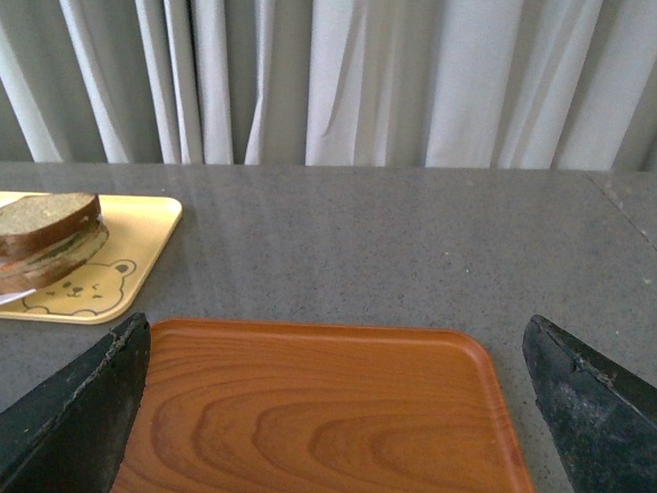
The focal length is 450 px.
### How much more forward travel do the fingers need to be level with the wooden tray at column 255, row 407 (m)? A rough figure will do. Leave out the unit.
0.16

### how far sideways is the wooden tray at column 255, row 407 from the tool tip
I need it in m. A rough figure will do.
left: 0.04

### Distance the end effector must still advance to come level with the slice at column 39, row 270 (m)? A rough figure will do. Leave out the unit.
0.28

### Lateral offset direction of the slice at column 39, row 270 relative to the TCP: left or right?
left

### in gripper frame, up/down to the wooden tray at column 255, row 407 (m)? A rough figure will do.
down: 0.23

